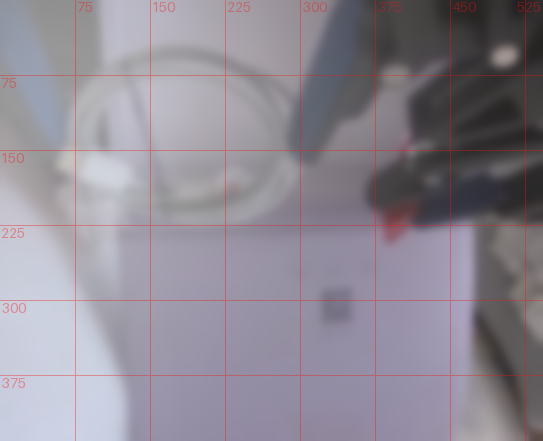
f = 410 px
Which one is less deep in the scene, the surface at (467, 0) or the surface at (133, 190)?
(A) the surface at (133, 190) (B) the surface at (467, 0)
B
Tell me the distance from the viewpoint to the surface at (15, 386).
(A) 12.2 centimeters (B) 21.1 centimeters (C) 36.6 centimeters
A
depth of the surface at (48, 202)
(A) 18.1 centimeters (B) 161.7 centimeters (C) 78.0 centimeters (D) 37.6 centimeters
A
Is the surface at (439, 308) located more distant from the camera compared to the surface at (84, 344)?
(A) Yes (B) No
A
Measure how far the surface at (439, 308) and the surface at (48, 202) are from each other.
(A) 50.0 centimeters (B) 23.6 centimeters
B
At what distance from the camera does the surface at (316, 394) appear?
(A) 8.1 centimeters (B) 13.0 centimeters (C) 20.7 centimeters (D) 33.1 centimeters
C
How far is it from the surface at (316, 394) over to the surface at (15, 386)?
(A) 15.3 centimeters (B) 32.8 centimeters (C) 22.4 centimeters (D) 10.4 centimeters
A
